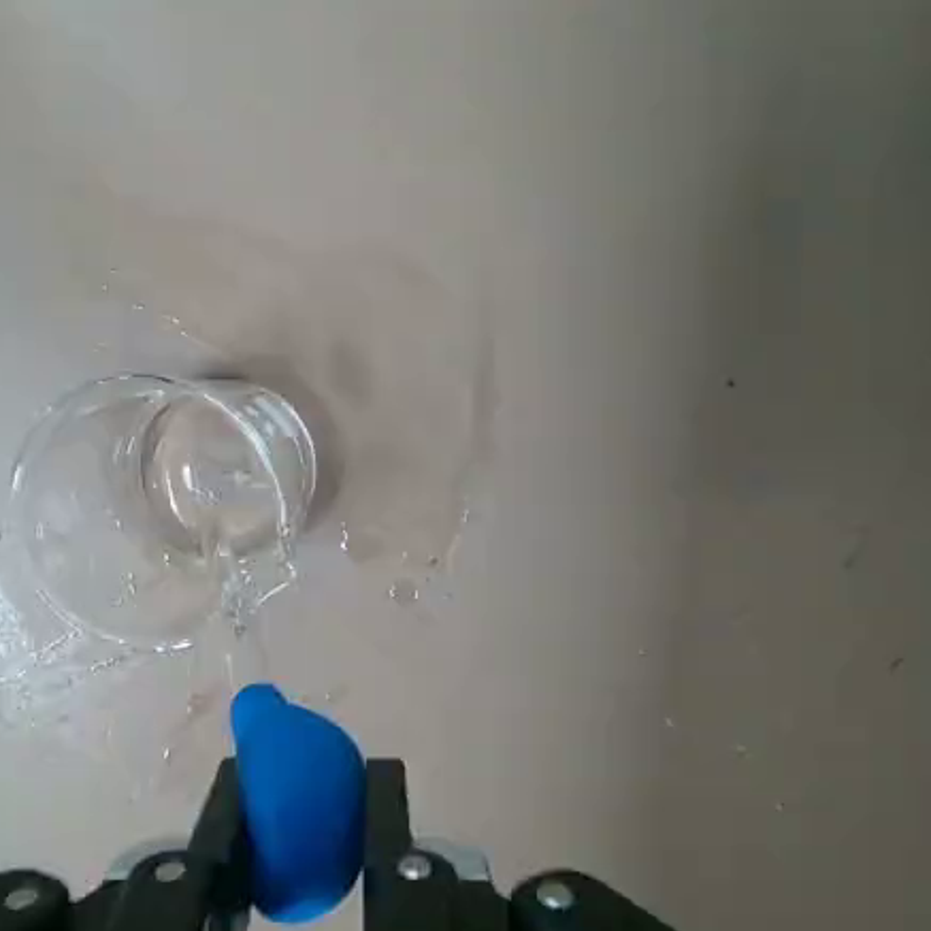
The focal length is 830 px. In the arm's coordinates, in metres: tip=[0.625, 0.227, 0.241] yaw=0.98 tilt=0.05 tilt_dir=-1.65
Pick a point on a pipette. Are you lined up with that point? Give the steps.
Pipette: pixel (297, 804)
Where the gripper would land: (315, 797)
Gap right in the picture ≈ -0.001 m
Gap up in the picture ≈ 0.012 m
Picture right, in the arm's axes = (cos(yaw), sin(yaw)) = (cos(0.98), sin(0.98)) = (0.557, 0.830)
Picture up, in the arm's axes = (-sin(yaw), cos(yaw)) = (-0.830, 0.557)
Move = gap right × picture right + gap up × picture up = -0.001 × (0.557, 0.830) + 0.012 × (-0.830, 0.557) = (-0.011, 0.006) m
Target = tip + move = (0.625, 0.227) + (-0.011, 0.006) = (0.614, 0.233) m
Length of the move = √((-0.011)² + 0.006²) = 0.013 m
Lined up (within 0.02 m)? 0.013 < 0.02, so yes
